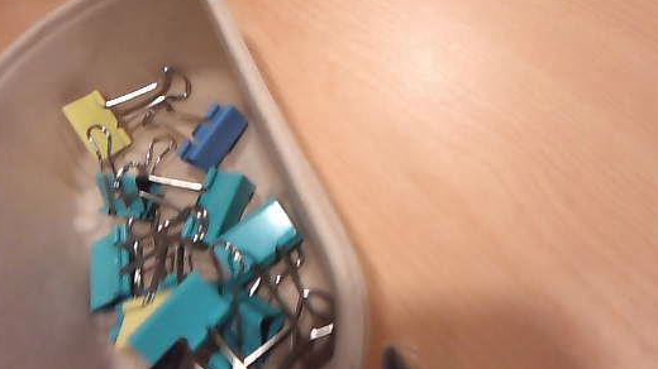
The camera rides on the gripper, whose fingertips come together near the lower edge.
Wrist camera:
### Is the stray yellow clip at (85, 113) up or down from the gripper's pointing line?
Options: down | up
down

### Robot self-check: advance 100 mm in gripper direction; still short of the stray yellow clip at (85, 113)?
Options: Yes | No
Yes

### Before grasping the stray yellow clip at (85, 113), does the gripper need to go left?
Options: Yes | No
Yes

